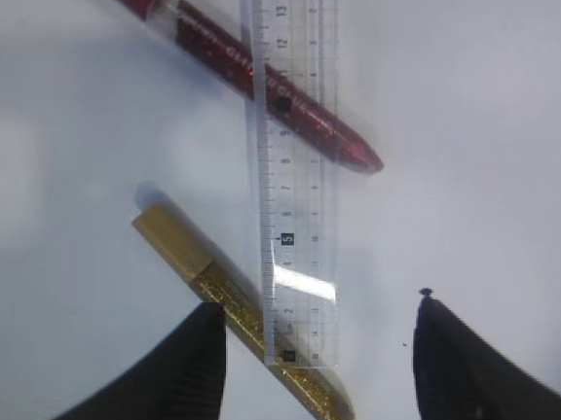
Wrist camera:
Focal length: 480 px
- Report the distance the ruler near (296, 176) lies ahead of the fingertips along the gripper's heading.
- about 3 inches
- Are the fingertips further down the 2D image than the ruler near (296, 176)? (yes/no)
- yes
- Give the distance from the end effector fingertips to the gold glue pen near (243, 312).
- about 3 inches
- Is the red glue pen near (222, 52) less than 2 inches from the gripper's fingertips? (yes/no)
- no
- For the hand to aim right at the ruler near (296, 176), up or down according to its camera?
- up
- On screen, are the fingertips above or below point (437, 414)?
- above
